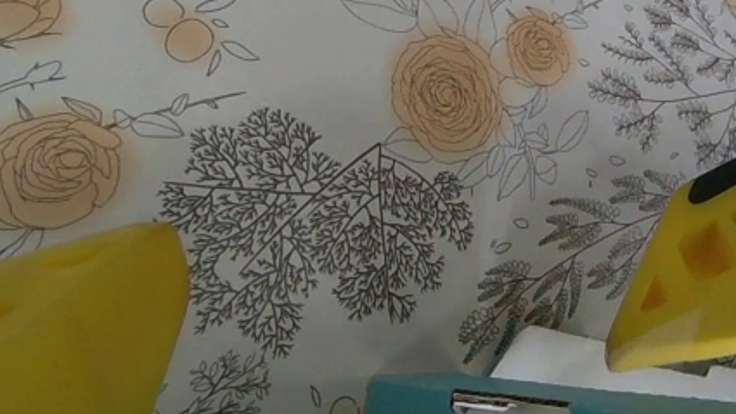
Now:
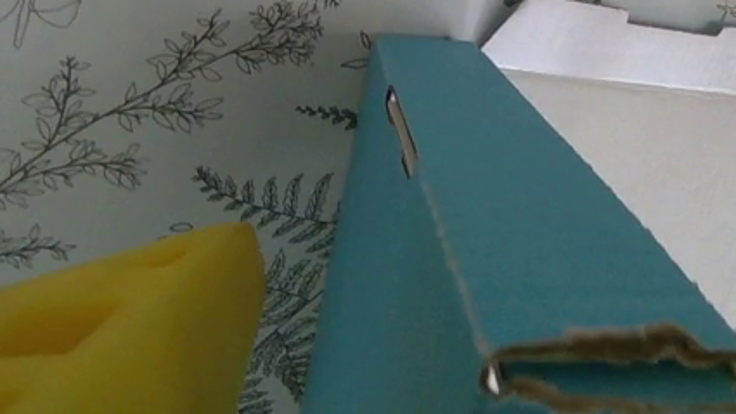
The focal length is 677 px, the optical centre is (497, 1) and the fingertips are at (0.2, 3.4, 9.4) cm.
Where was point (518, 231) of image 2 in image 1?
out of view
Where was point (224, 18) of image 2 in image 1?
[162, 380]
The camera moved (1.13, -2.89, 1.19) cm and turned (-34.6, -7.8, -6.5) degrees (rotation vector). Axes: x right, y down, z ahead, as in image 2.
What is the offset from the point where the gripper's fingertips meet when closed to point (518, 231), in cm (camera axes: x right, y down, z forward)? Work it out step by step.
In image 1: out of view, so can't triangulate
Depth by eye ≈ 8.3 cm
Right of the camera = (x - centre x) · depth / focal length = (518 - 497) · 8.3 / 677 = 0.3 cm
Down from the camera = (y - centre y) · depth / focal length = (231 - 1) · 8.3 / 677 = 2.8 cm
From the fingertips = (right, down, depth) - fingertips = (0.3, 2.8, 8.3) - (0.2, 3.4, 9.4) = (0.1, -0.6, -1.1) cm
Would closing now pinch that exact spot? yes
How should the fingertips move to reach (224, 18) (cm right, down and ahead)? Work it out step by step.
In image 1: (162, 380)
Lens distortion: small
Without the rotation = (162, 380) rotated by (34.6, 7.8, 6.5) degrees = (288, -98)
Shift in y = -98 - 18 = -116 px
Pixels from centre = -98 - 1 = -99 px
Depth = (focal length · move down - pixels from centre · move ahead) / shift = (677 · (-2.89) - (-99) · 1.19) / (-116) = (-1956.53 - (-117.81)) / (-116) = -1838.72 / (-116) = 15.9 cm
Right of the camera = (x - centre x) · depth / focal length = (224 - 497) · 15.9 / 677 = -6.4 cm
Down from the camera = (y - centre y) · depth / focal length = (18 - 1) · 15.9 / 677 = 0.4 cm
From the fingertips = (right, down, depth) - fingertips = (-6.4, 0.4, 15.9) - (0.2, 3.4, 9.4) = (-6.6, -3.0, 6.5) cm
Would closing now pinch that exact spot? no
